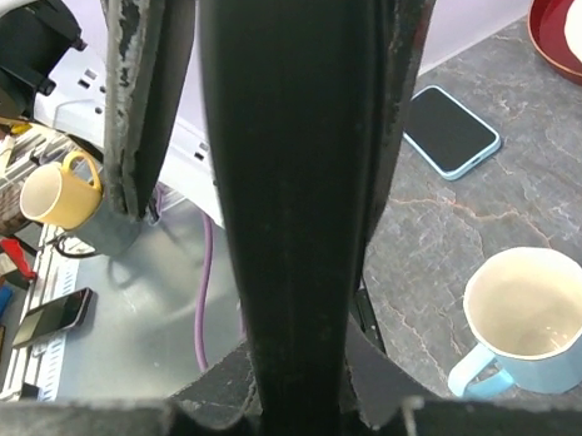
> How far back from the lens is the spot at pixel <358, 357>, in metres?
0.097 m
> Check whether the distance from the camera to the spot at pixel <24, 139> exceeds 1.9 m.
No
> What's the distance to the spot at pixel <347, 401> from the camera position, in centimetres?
7.5 cm
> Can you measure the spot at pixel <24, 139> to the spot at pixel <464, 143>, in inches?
45.2 in
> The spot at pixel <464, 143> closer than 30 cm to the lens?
No
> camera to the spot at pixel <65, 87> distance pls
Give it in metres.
0.390 m
